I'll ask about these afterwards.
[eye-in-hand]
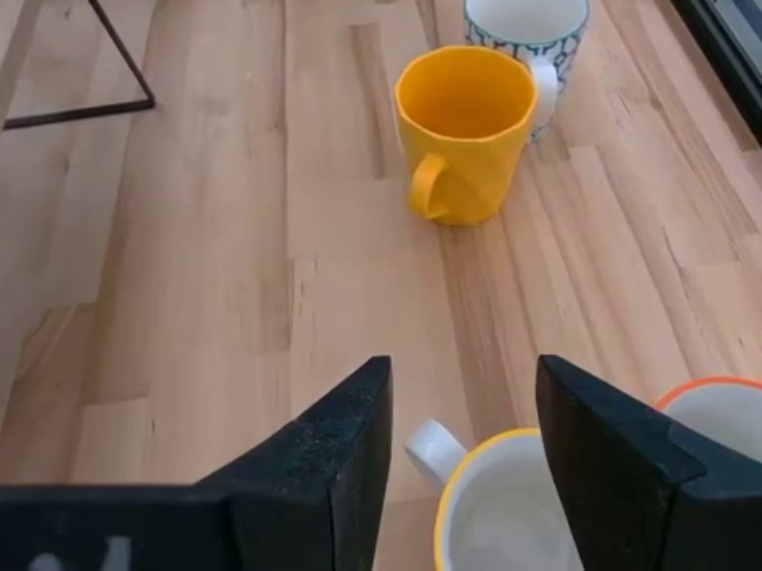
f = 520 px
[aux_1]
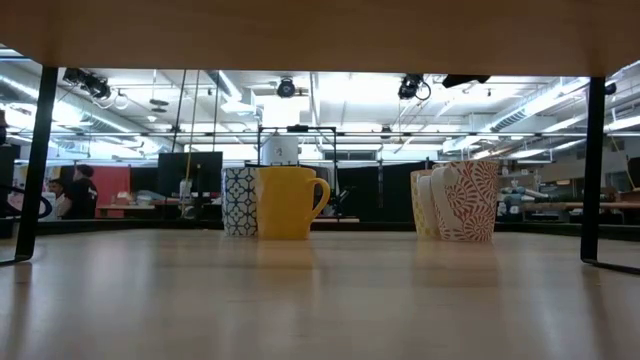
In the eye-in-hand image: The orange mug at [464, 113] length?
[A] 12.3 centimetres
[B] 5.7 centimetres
[A] 12.3 centimetres
